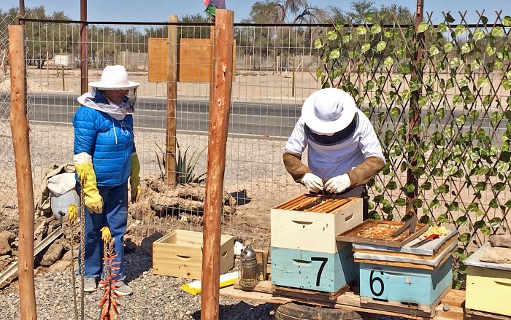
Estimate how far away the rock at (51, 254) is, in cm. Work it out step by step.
Edge pixels: (34, 265), (63, 244)
Actual size ≈ 35.9 cm
Apparent size = √((63 − 34)² + (265 − 244)²) = 36 px
Focal length ≈ 660 px
Distance = focal length × actual size ÷ apparent size = 660 × 35.9 ÷ 36 = 658.2 cm
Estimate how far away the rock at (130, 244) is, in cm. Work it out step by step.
Edge pixels: (128, 237), (128, 253)
Actual size ≈ 17.2 cm
Apparent size = 253 − 237 = 16 px
Distance = focal length × actual size ÷ apparent size = 660 × 17.2 ÷ 16 = 709.5 cm
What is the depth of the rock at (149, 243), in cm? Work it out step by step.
Edge pixels: (158, 231), (144, 254)
Actual size ≈ 29.7 cm
Apparent size = √((158 − 144)² + (254 − 231)²) = 27 px
Distance = focal length × actual size ÷ apparent size = 660 × 29.7 ÷ 27 = 726.0 cm
